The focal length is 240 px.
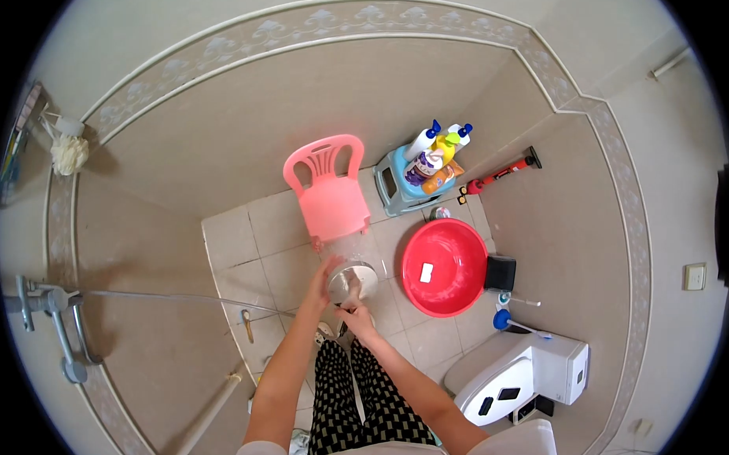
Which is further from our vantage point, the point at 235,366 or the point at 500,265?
the point at 500,265

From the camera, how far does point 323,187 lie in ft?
3.38

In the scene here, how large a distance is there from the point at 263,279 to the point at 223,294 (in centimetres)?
26.6

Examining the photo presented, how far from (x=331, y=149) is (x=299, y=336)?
63.1 centimetres

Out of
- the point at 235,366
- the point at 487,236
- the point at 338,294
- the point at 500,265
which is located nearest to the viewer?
the point at 338,294

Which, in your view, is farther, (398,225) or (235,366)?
(398,225)

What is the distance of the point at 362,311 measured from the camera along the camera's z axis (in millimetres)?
509

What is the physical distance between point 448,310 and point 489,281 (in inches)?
11.63

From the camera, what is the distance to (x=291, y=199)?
130.4 centimetres

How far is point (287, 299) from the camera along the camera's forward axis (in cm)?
122.6

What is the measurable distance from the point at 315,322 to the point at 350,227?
617 mm

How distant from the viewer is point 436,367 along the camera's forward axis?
126.4 centimetres

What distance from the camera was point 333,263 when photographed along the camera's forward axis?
0.58 meters

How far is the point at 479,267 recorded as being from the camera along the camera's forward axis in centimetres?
132.0

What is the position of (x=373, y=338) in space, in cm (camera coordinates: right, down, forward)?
(1.7, 23.0, 46.4)

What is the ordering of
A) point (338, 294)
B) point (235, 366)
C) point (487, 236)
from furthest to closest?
point (487, 236) → point (235, 366) → point (338, 294)

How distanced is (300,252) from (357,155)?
2.166ft

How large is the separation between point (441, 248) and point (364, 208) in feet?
1.91

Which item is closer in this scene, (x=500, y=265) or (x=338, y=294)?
(x=338, y=294)

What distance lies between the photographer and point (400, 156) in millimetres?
1048

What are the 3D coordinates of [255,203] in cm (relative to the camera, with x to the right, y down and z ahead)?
(-61.0, -13.6, 126.2)

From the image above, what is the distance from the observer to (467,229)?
1.28 metres

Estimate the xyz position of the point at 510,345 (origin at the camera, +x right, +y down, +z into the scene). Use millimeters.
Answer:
(834, 679, 1080)
